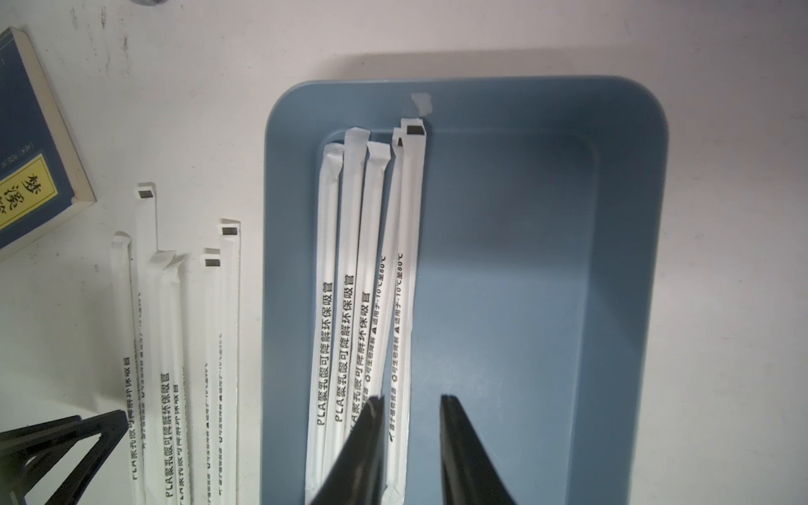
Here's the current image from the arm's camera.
Query: How deep is the boxed straws at pixel x=350, y=305 relative to the fingertips, in the gripper's pointing direction?
Result: Something like 3.3 in.
Query: The boxed straws at pixel x=350, y=305 sideways from the fingers: how far?
Result: 1.4 in to the left, more or less.
